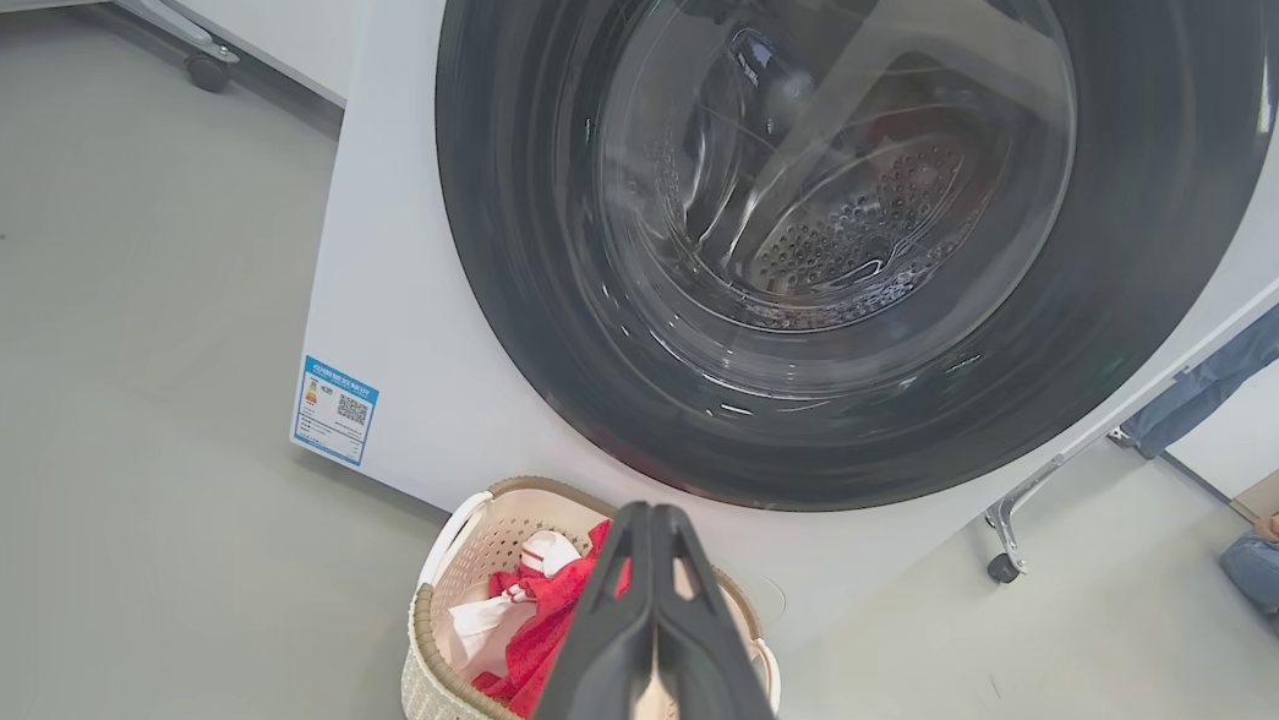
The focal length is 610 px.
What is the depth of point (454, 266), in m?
0.409
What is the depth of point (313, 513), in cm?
51.7
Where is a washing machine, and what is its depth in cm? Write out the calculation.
Pixel: (786, 245)
Edges: (309, 314), (1256, 314)
Size in the image = 1256 - 309 = 947 px
Actual size ≈ 63.2 cm
Distance from the camera = focal length × actual size / size in the image = 610 × 63.2 / 947 = 40.7 cm
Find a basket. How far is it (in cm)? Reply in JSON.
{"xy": [460, 719], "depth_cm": 34.7}
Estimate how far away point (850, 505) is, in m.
0.434
